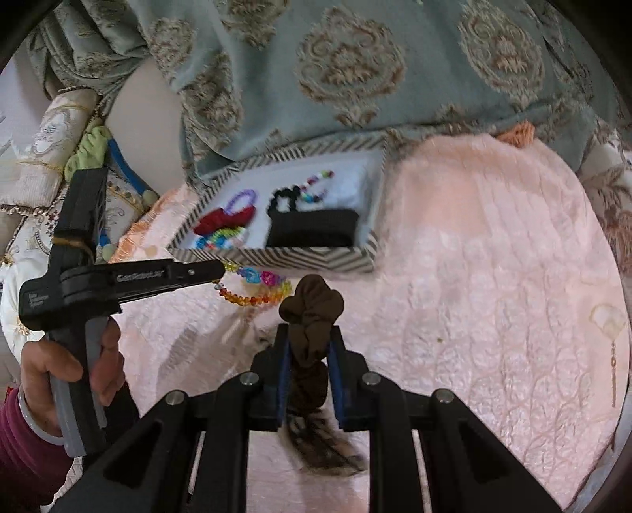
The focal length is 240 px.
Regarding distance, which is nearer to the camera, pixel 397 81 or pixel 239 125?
pixel 397 81

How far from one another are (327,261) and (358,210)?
7.4cm

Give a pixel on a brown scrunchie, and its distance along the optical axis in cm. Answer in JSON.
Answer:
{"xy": [311, 307], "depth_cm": 12.3}

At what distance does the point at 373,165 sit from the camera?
1.068 ft

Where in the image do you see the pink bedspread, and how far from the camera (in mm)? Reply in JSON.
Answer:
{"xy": [493, 276], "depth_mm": 164}

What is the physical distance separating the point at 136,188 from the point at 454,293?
3.409 ft

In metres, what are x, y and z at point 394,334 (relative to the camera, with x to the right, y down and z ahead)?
(0.070, 0.051, 0.176)

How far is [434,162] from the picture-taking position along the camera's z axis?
0.283 metres

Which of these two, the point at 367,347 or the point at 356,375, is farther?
the point at 367,347

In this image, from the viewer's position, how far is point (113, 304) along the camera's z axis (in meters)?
0.122

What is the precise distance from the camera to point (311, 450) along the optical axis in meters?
0.134

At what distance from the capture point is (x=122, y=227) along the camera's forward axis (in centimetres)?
69.0

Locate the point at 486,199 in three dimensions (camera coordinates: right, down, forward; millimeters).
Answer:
(214, -83, 218)

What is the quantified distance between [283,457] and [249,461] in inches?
1.18

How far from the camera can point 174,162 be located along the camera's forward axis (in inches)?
25.97

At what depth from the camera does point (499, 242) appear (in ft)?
0.594

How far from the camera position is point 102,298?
0.113 m

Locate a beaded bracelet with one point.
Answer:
[256, 288]

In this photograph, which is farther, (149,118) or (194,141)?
(149,118)

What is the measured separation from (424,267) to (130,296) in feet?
0.786
